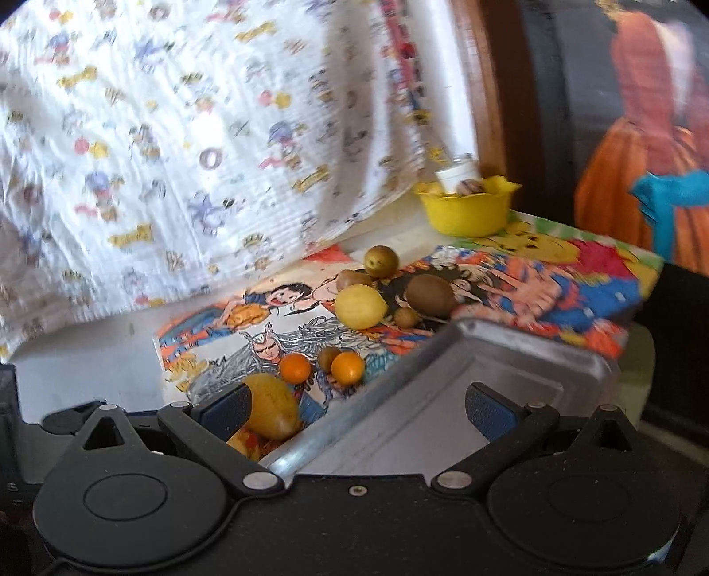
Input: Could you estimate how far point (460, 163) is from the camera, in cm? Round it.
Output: 56 cm
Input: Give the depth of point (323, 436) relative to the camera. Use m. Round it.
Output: 0.26 m
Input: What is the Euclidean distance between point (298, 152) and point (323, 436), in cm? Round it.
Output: 43 cm
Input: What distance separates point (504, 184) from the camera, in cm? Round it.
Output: 62 cm
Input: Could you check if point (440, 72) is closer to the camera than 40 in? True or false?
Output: true
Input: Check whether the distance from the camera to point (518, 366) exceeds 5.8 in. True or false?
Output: true
